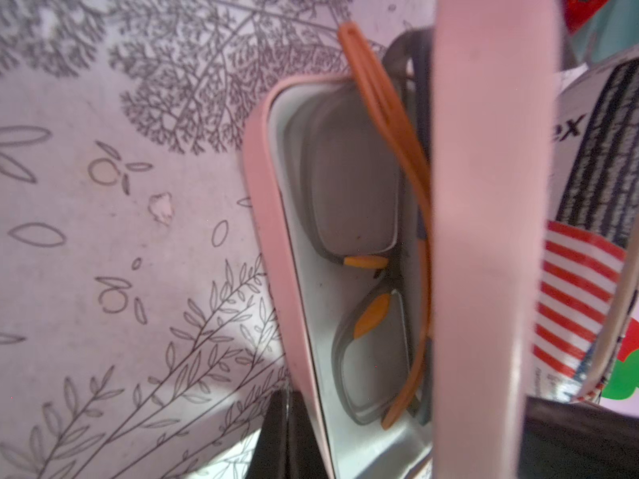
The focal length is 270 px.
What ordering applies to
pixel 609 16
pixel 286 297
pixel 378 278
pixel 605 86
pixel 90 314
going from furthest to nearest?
pixel 609 16
pixel 605 86
pixel 378 278
pixel 286 297
pixel 90 314

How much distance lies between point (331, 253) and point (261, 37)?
2.42 inches

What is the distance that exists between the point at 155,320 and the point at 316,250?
0.049m

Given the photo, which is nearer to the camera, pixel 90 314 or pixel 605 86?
pixel 90 314

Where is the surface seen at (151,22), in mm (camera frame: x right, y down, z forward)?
(-38, -46, 59)

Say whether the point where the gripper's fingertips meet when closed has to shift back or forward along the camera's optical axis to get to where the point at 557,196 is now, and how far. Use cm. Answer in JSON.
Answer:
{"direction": "forward", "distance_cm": 4.0}

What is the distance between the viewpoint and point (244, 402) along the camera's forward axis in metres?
0.088

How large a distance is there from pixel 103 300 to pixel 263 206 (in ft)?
0.150

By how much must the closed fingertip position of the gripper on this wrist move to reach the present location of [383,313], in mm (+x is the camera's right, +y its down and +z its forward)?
(34, -25, 16)

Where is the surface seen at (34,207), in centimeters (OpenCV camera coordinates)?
(-6.0, -0.6, 5.1)

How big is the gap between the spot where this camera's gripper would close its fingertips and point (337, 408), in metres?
0.020

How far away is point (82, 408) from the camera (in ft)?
0.198

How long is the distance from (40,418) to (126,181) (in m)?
0.056

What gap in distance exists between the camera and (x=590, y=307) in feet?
0.385

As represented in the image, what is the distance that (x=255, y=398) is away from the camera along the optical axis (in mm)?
90

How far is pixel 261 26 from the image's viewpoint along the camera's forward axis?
0.073 m

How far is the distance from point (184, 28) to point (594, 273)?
163 millimetres

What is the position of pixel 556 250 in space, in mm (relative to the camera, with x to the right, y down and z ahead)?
(103, 5, 128)

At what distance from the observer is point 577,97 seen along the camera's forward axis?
0.141 metres

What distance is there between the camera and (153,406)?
70 mm

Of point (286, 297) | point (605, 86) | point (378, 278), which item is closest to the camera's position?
point (286, 297)

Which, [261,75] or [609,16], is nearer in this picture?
[261,75]

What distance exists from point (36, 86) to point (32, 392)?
0.204ft

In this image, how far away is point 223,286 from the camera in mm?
77

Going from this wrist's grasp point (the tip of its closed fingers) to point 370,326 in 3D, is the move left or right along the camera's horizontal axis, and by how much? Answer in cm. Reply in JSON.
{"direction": "right", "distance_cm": 2.8}

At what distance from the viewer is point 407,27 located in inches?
4.12
